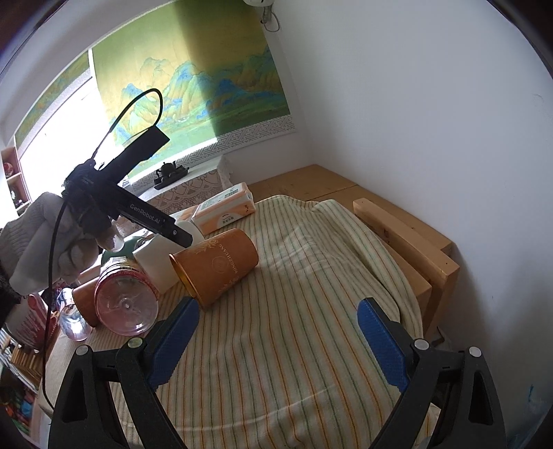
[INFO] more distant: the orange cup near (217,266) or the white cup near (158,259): The white cup
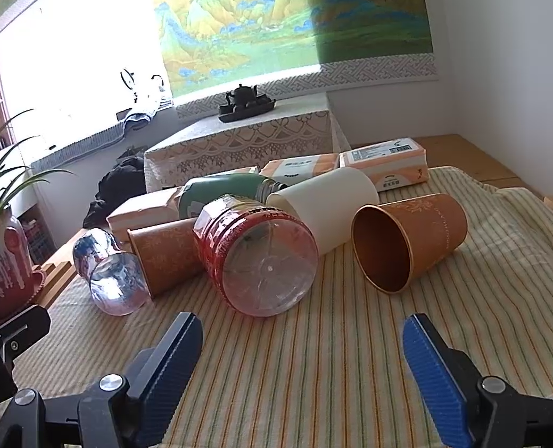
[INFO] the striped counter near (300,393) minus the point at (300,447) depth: 4 cm
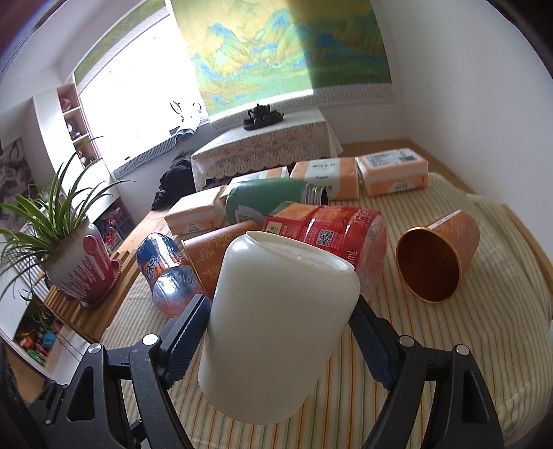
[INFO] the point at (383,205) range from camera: 29 cm
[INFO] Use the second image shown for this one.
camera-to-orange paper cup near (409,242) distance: 21 cm
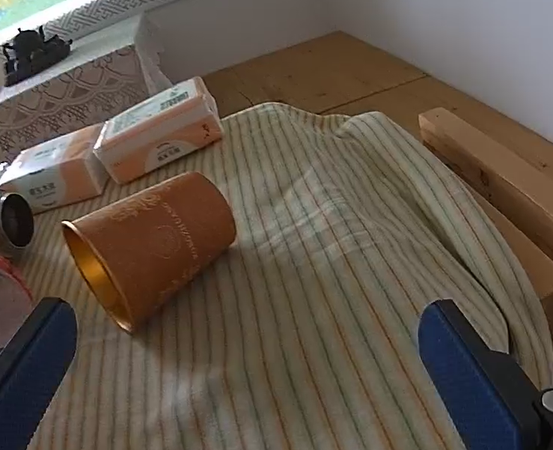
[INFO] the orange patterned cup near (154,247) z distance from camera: 24 cm
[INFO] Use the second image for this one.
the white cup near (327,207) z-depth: 29 cm
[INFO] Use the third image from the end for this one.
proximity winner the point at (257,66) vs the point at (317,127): The point at (317,127)
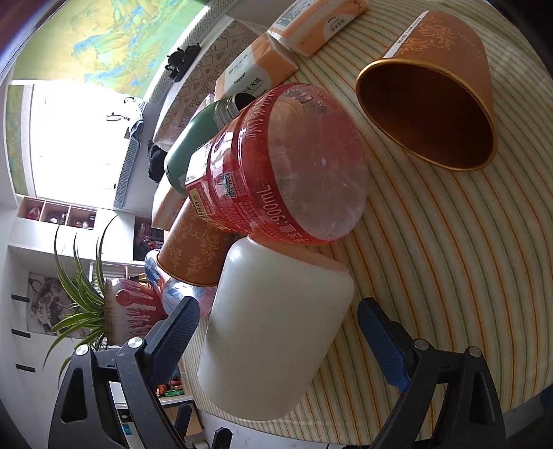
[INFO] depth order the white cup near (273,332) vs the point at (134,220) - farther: The point at (134,220)
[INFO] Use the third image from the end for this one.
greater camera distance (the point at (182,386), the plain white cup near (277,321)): The point at (182,386)
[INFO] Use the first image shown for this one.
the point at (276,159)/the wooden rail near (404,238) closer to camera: The wooden rail near (404,238)
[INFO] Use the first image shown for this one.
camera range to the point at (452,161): 47 cm
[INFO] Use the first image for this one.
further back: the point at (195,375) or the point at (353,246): The point at (353,246)
